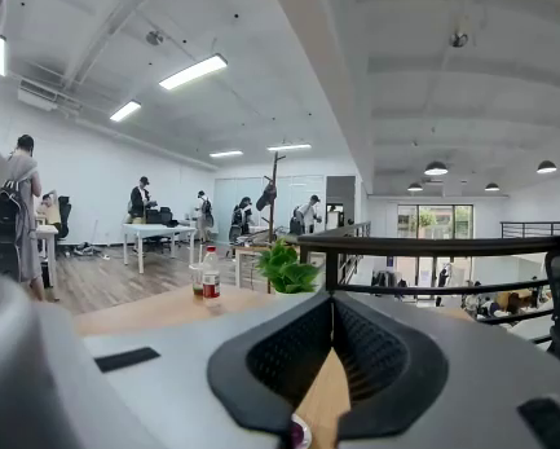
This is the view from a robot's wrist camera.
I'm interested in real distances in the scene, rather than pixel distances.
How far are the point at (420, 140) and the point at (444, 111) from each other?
1.36 m.

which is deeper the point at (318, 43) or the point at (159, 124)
The point at (159, 124).

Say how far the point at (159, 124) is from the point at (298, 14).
6.16 m.

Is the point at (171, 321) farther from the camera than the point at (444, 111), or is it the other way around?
The point at (444, 111).

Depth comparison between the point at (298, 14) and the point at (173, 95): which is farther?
The point at (173, 95).

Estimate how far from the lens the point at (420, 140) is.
4.10 m.

